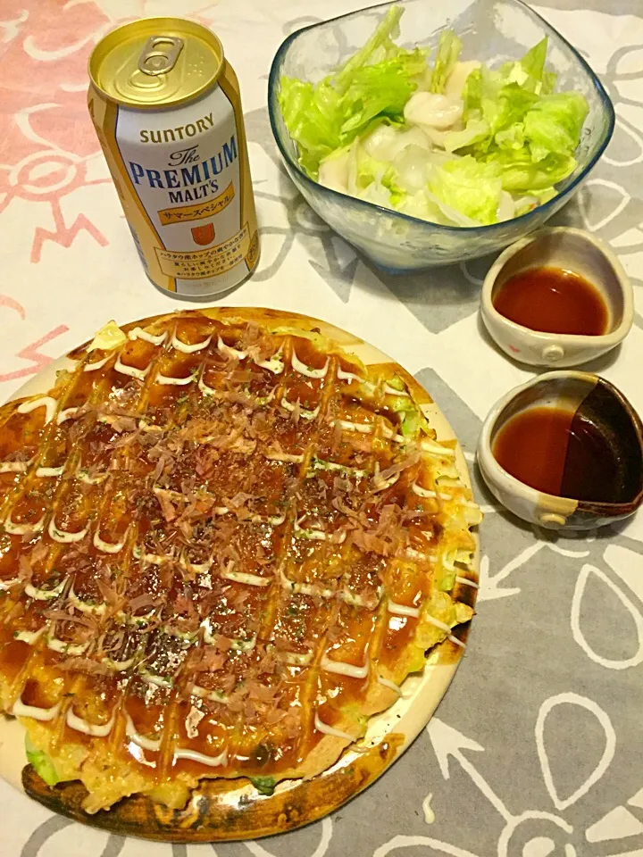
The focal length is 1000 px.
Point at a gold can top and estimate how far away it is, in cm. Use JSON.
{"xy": [155, 62], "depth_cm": 44.1}
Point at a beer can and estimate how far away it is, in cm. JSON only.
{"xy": [176, 152], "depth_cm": 44.3}
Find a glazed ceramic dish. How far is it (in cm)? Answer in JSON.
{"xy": [575, 262], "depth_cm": 51.8}
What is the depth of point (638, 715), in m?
0.45
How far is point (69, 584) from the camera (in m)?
0.44
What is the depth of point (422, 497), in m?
0.45
